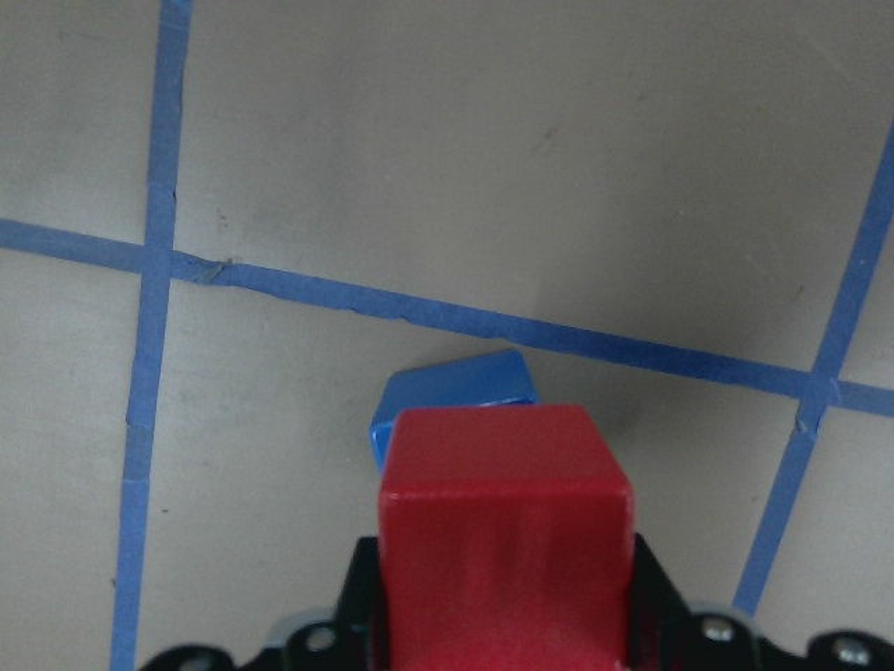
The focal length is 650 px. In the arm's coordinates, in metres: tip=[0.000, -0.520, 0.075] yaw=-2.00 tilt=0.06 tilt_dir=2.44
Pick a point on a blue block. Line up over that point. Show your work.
Blue block: at (492, 378)
Where the gripper would land: (497, 569)
Gap right in the image ≈ 0.001 m
Gap up in the image ≈ 0.036 m
Image right, in the arm's axes = (cos(yaw), sin(yaw)) = (cos(-2.00), sin(-2.00)) = (-0.416, -0.909)
Image up, in the arm's axes = (-sin(yaw), cos(yaw)) = (0.909, -0.416)
Move = gap right * image right + gap up * image up = 0.001 * (-0.416, -0.909) + 0.036 * (0.909, -0.416) = (0.032, -0.016) m
New position = tip + move = (0.000, -0.520) + (0.032, -0.016) = (0.032, -0.536) m
Length of the move = sqrt(0.032^2 + (-0.016)^2) = 0.036 m
Already lined up (within 0.02 m)? 0.036 >= 0.02, so no
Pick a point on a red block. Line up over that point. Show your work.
Red block: at (507, 502)
Where the gripper would land: (497, 569)
Gap right in the image ≈ 0.001 m
Gap up in the image ≈ 0.028 m
Image right, in the arm's axes = (cos(yaw), sin(yaw)) = (cos(-2.00), sin(-2.00)) = (-0.416, -0.909)
Image up, in the arm's axes = (-sin(yaw), cos(yaw)) = (0.909, -0.416)
Move = gap right * image right + gap up * image up = 0.001 * (-0.416, -0.909) + 0.028 * (0.909, -0.416) = (0.025, -0.013) m
New position = tip + move = (0.000, -0.520) + (0.025, -0.013) = (0.025, -0.533) m
Length of the move = sqrt(0.025^2 + (-0.013)^2) = 0.028 m
Already lined up (within 0.02 m)? 0.028 >= 0.02, so no
